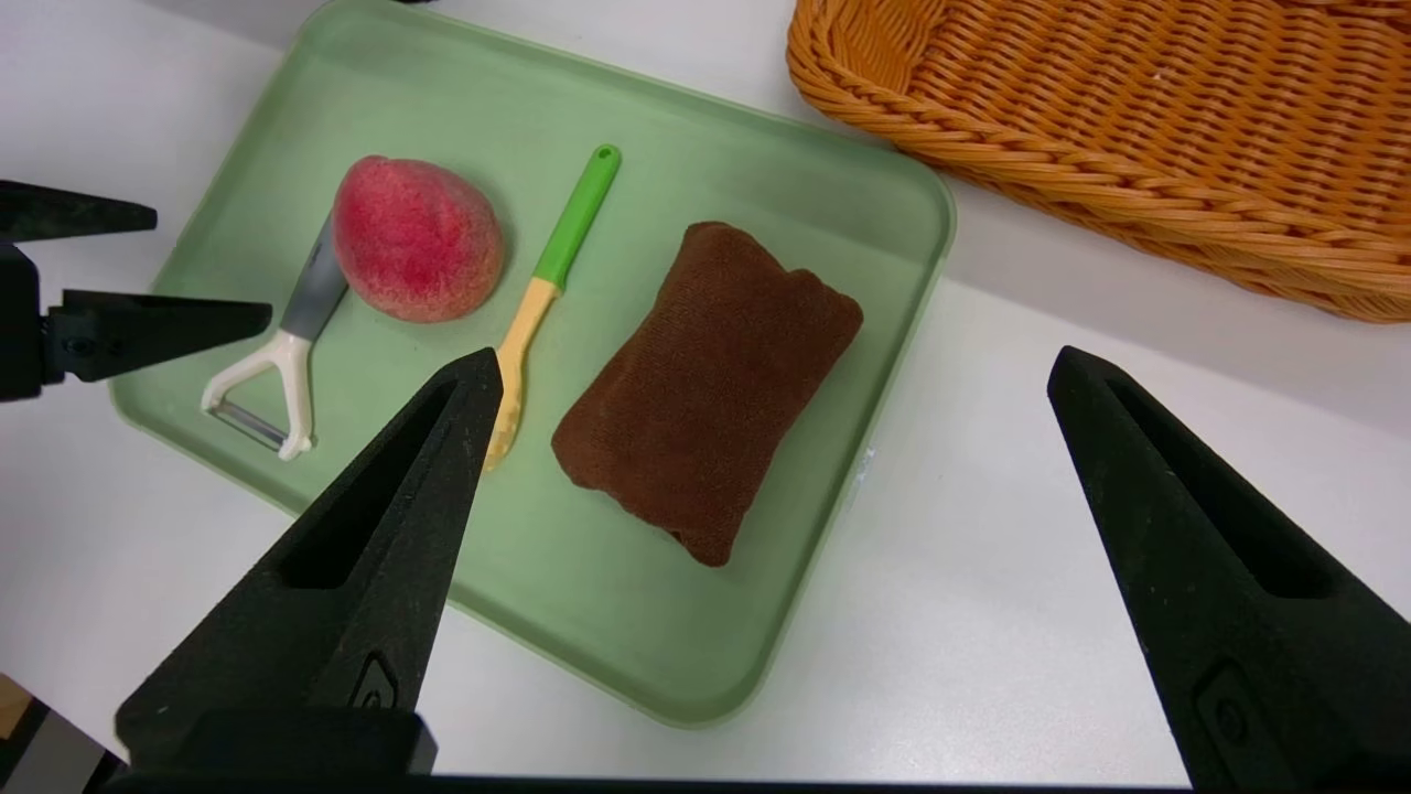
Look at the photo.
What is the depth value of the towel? Approx. 26.6 cm.
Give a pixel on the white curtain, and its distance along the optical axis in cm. This photo doesn't show any white curtain.
